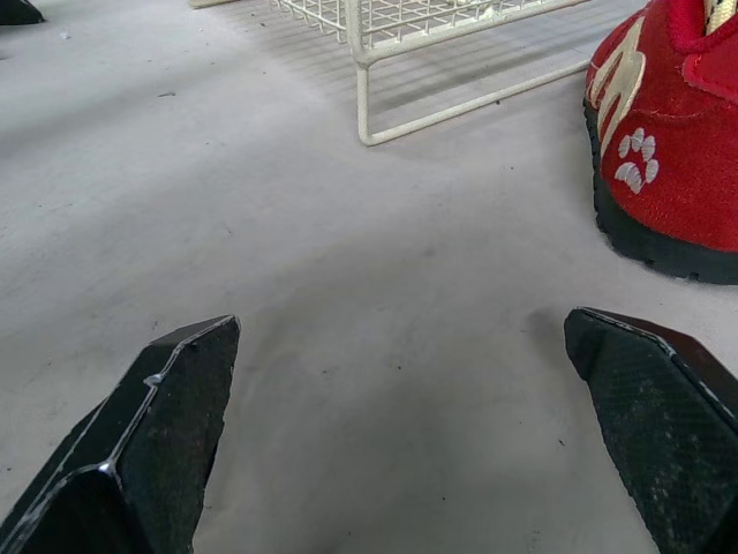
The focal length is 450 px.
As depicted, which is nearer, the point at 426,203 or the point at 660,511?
the point at 660,511

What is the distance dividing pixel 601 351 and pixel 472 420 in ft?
0.103

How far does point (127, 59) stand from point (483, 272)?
251 millimetres

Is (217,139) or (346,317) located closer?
(346,317)

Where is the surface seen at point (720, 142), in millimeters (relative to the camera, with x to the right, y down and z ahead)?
(81, -32, 102)

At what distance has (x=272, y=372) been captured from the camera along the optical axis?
11.1cm

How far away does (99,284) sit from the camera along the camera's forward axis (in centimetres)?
13.5

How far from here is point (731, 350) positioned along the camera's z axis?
0.357 feet

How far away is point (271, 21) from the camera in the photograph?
0.965 ft

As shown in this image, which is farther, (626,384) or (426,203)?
(426,203)

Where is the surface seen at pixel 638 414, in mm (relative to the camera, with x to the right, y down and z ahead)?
(46, 23, 76)

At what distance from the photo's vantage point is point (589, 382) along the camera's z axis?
0.098 m

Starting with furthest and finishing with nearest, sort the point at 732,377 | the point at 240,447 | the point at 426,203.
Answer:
the point at 426,203
the point at 240,447
the point at 732,377

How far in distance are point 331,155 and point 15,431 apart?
131 millimetres

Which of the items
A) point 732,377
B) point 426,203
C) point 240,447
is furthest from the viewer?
point 426,203

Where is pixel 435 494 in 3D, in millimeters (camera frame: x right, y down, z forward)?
(13, 43, 90)

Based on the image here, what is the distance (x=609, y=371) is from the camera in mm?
84

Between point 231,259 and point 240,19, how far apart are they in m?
0.240

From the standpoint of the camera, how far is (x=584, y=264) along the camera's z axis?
130 mm

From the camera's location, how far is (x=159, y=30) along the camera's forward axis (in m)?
0.291

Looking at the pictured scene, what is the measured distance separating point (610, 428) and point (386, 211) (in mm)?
93

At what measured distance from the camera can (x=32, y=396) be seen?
0.110 meters
